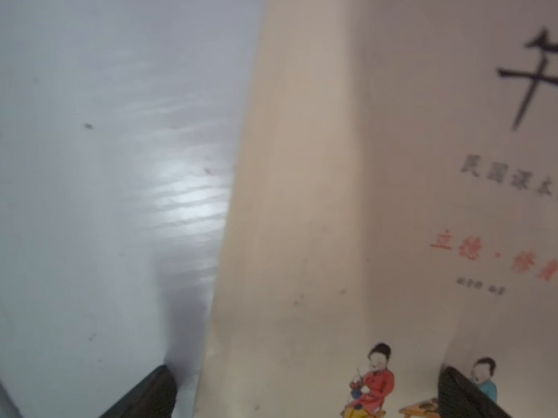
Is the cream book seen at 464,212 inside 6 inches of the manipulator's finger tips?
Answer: yes
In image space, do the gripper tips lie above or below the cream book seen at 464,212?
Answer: below
